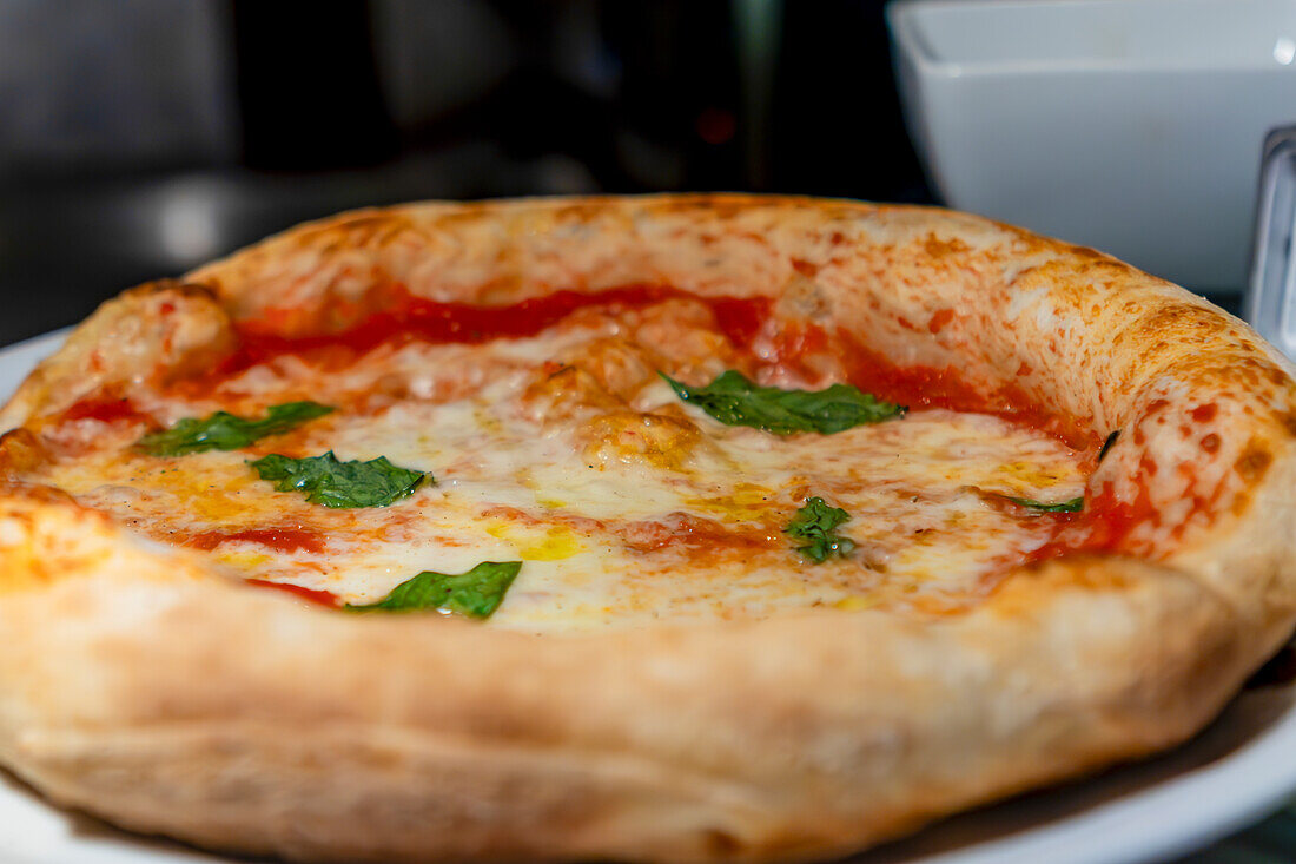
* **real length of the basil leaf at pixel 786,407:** 5.3 cm
